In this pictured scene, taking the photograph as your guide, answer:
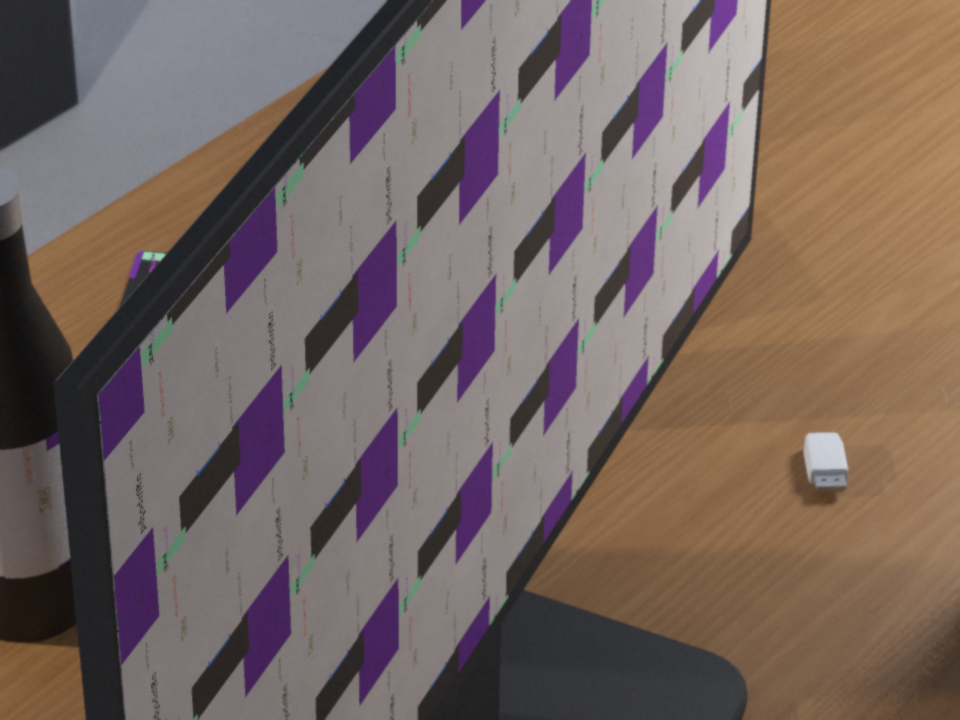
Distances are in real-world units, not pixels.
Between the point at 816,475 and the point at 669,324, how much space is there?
14.1 cm

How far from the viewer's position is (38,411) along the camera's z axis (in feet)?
4.465

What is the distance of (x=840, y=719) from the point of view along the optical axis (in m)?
1.412

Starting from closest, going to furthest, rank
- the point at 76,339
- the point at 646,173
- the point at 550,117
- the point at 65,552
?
the point at 550,117 < the point at 646,173 < the point at 65,552 < the point at 76,339

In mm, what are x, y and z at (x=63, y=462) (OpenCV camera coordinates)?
(-117, 29, 910)

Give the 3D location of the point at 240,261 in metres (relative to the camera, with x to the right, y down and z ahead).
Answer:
(-0.071, -0.029, 0.966)

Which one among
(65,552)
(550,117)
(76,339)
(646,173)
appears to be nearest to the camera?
(550,117)

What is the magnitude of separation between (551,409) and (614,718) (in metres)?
0.170

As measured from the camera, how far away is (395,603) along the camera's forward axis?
3.898 ft

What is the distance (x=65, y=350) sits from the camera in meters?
1.371

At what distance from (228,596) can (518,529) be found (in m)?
0.286

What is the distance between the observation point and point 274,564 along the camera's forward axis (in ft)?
3.488

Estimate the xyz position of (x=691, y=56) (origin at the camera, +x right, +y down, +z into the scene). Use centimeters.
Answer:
(8.7, -12.5, 133.8)

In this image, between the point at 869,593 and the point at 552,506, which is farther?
the point at 869,593

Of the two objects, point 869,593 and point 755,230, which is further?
point 755,230

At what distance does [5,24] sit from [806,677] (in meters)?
1.618

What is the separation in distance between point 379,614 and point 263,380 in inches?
7.45

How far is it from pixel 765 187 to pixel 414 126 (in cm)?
65.8

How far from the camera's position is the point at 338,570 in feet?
3.680

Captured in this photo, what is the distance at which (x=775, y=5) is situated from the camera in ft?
6.011

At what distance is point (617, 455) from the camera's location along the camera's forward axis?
154.1 centimetres

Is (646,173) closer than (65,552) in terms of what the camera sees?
Yes

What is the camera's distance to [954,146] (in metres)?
1.732
